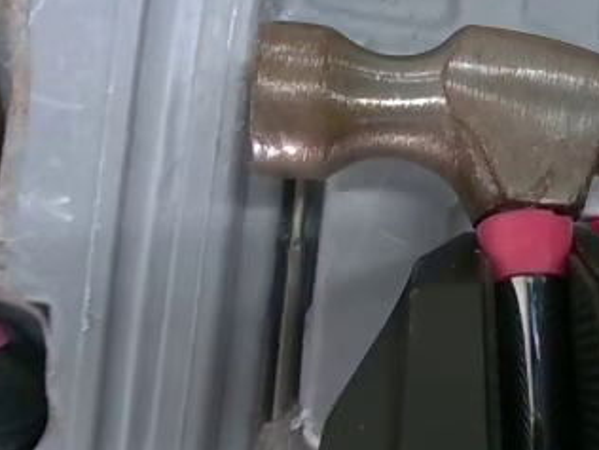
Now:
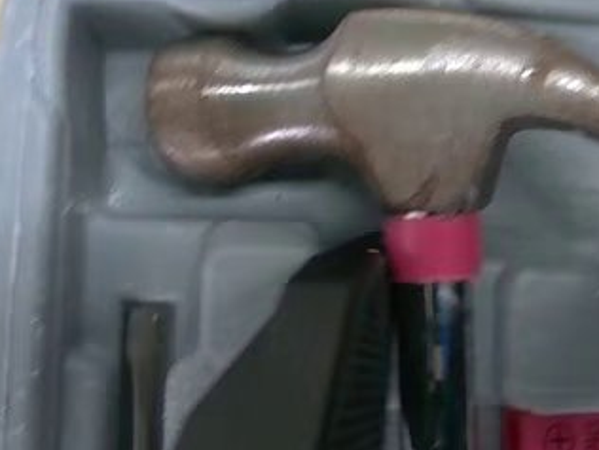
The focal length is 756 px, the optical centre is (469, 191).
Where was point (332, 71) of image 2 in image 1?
moved
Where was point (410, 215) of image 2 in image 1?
moved
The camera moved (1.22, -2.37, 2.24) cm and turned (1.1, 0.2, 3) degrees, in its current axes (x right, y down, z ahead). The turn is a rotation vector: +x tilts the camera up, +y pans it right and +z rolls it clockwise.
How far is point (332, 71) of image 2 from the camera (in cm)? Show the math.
In image 1: it moved, so can't triangulate
Depth ~ 9.1 cm
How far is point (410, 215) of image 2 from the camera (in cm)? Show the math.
In image 1: it moved, so can't triangulate
Depth ~ 9.1 cm
